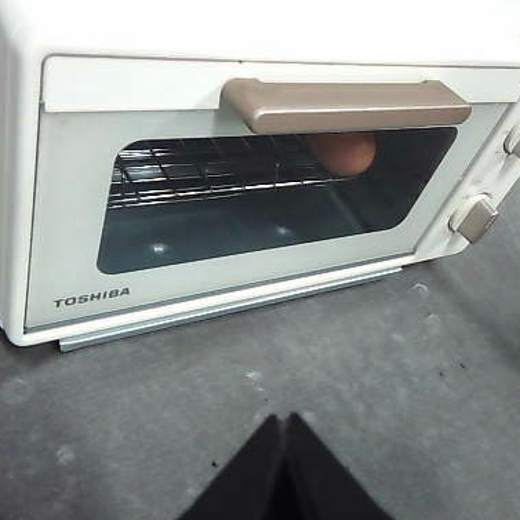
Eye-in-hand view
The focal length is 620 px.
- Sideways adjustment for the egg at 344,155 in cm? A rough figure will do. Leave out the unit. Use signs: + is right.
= 3
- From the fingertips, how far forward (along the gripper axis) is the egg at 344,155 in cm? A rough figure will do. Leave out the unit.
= 26
